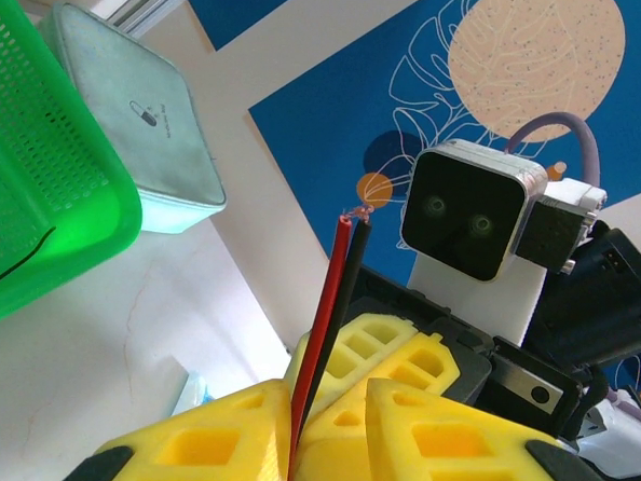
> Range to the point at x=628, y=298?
Around 190 millimetres.
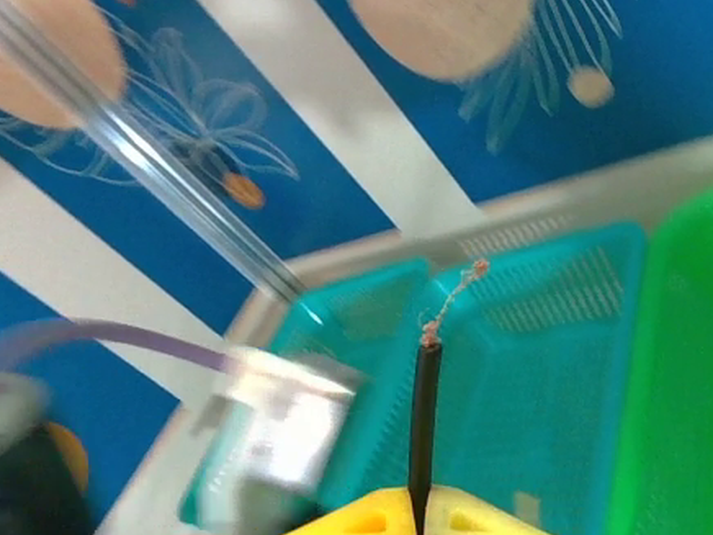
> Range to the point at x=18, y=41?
Around 819 millimetres.
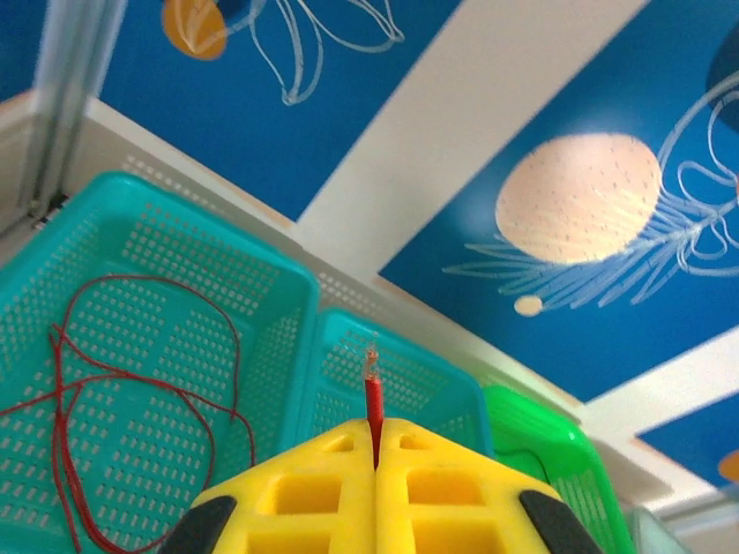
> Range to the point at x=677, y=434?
Around 747 millimetres.
